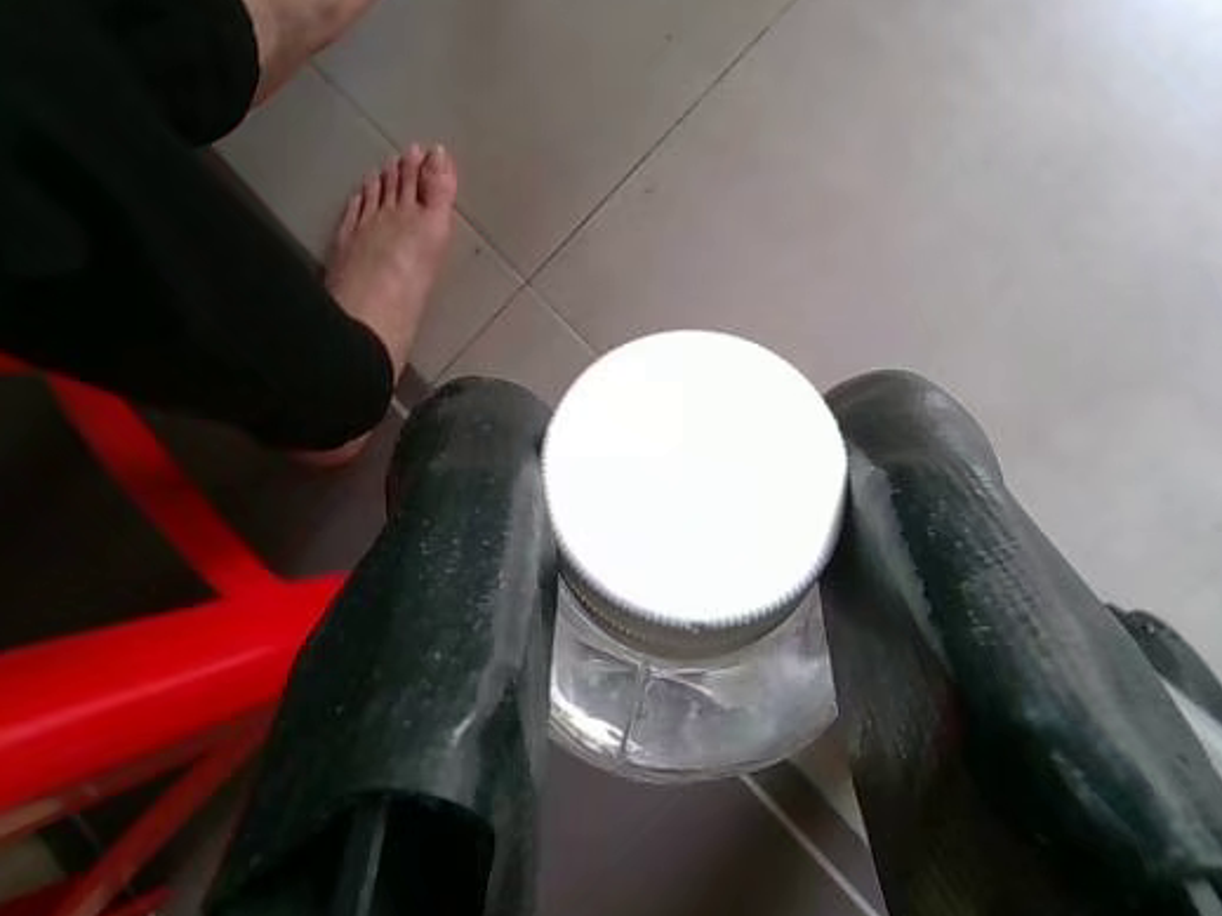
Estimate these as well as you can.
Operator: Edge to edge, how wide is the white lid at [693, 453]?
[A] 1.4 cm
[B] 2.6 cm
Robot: [B]
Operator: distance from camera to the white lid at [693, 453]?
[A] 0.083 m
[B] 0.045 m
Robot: [A]
